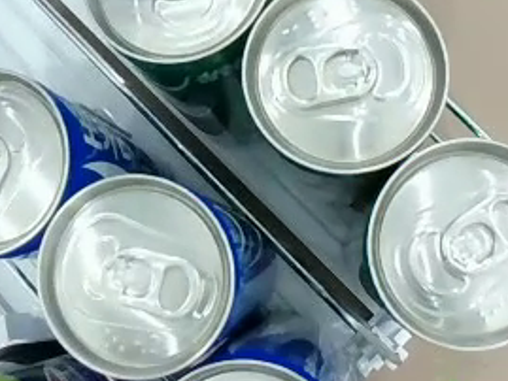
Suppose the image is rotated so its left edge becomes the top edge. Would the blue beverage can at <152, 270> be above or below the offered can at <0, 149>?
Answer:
Below
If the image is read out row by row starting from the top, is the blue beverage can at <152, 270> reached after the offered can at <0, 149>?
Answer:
Yes
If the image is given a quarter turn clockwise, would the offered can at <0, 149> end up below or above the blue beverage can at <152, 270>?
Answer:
Above
